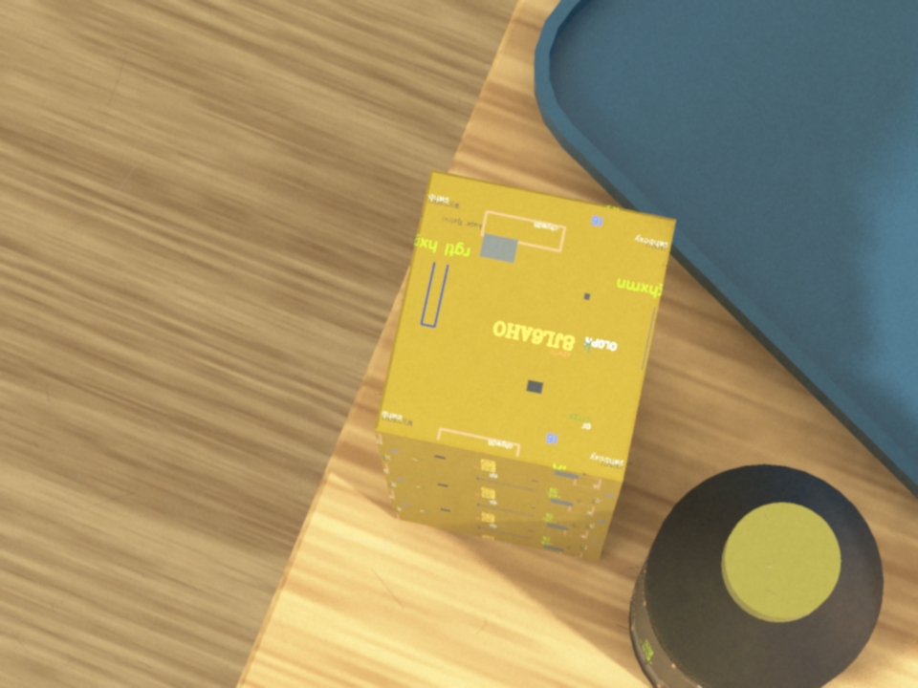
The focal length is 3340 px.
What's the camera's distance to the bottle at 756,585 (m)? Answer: About 0.864 m
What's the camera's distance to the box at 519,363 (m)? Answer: About 0.859 m
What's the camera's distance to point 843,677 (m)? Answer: About 1.040 m
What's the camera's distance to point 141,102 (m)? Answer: About 1.822 m
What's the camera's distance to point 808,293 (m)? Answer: About 1.057 m
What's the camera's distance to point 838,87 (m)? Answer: About 1.069 m
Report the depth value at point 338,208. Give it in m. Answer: About 1.811 m
